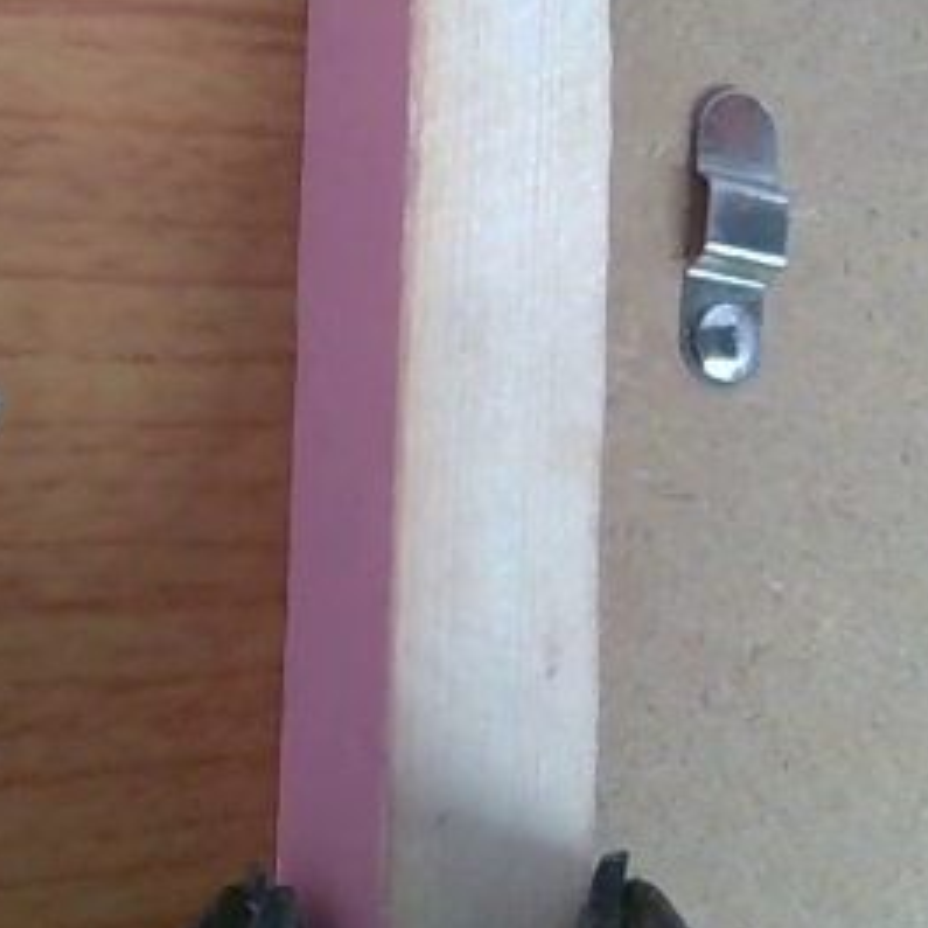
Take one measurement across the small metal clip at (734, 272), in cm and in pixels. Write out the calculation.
True size ≈ 2.5 cm
Edges: (724, 384), (750, 95)
Size in the image = √((750 − 724)² + (384 − 95)²) = 290 px
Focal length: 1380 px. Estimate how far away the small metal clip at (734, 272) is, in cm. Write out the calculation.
Distance from the camera = focal length × true size / size in the image = 1380 × 2.5 / 290 = 11.9 cm
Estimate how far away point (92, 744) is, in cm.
9.5
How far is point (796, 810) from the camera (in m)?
0.11
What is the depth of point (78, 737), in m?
0.10
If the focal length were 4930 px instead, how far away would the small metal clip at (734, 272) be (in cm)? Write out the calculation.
Distance from the camera = focal length × true size / size in the image = 4930 × 2.5 / 290 = 42.5 cm
